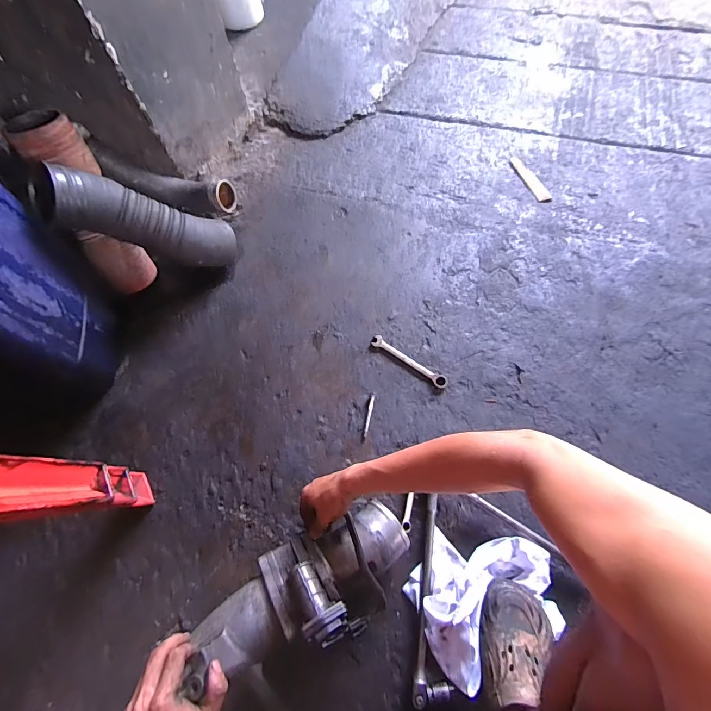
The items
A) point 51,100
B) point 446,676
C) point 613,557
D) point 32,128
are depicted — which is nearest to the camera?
point 613,557

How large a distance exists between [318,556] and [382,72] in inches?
52.69

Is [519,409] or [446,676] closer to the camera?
[446,676]

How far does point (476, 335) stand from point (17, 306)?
30.55 inches

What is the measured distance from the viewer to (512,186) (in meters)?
0.935

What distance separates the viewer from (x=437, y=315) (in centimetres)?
79.2

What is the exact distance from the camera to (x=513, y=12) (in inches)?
54.45

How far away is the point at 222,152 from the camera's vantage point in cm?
94.6

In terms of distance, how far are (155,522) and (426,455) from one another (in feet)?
1.691

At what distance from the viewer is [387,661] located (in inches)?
22.53

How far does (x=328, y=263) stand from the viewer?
0.852 m

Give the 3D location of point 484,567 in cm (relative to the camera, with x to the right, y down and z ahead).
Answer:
(20.8, 34.2, 59.9)

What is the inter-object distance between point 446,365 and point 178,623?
2.107ft

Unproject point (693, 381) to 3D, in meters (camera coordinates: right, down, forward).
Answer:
(0.634, 0.049, 0.697)

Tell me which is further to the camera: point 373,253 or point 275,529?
point 373,253

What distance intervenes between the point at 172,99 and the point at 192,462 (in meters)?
0.737

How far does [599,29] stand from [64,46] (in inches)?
64.93

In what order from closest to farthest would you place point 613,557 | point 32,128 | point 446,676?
point 613,557, point 446,676, point 32,128

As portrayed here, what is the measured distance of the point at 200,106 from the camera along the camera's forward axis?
0.841m

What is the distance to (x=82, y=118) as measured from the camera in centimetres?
75.3

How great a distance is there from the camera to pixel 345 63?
1.131 metres

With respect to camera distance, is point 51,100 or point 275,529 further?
point 51,100

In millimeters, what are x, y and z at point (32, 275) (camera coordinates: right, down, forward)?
(-504, -125, 579)
